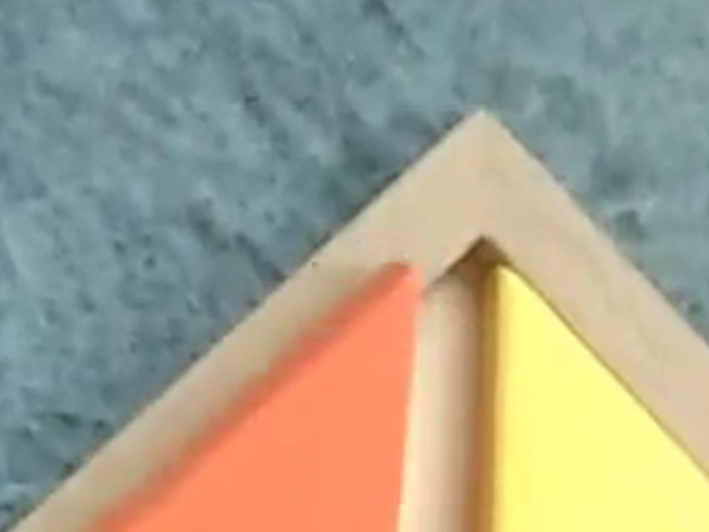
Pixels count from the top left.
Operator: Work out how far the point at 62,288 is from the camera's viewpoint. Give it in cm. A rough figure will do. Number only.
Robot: 13
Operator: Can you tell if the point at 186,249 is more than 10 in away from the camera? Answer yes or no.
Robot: No
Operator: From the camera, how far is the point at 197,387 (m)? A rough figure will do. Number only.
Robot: 0.12
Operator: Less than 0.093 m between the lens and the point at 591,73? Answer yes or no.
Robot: No
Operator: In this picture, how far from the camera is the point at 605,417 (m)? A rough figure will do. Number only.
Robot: 0.13
